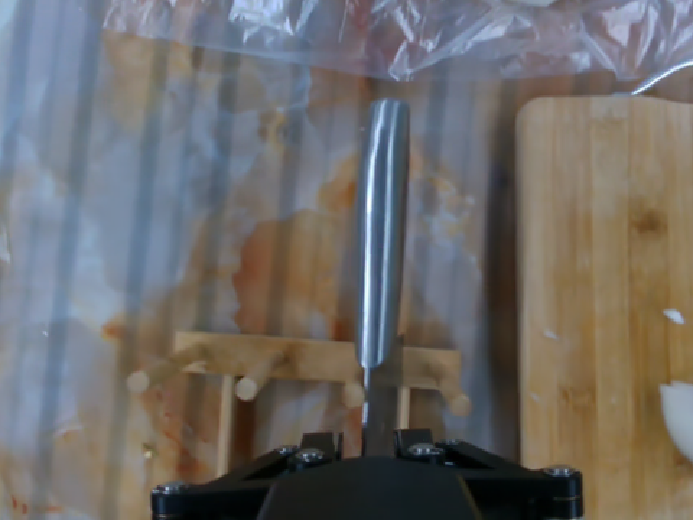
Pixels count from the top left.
Q1. Tell me how far into the scene the surface at (x=380, y=350) sits, measured from the camera.
A: 27.9 cm
B: 50.8 cm
C: 92.4 cm
A1. A

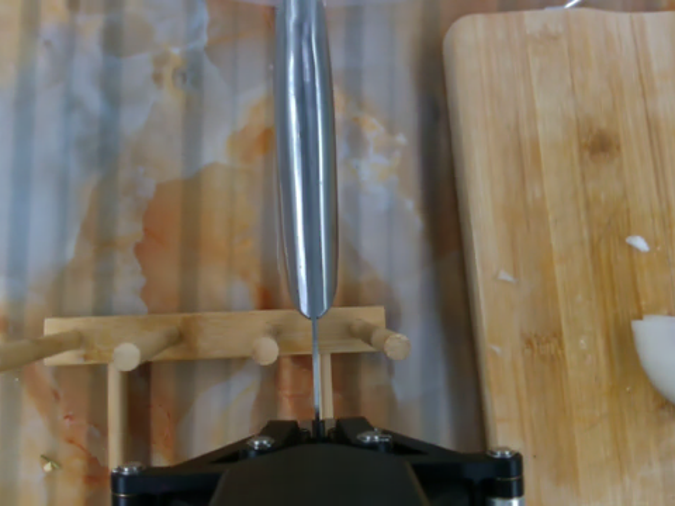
Q2. Tell me how far into the scene the surface at (x=481, y=124) sits, measured from the camera.
A: 31.4 cm
B: 47.7 cm
A2. A

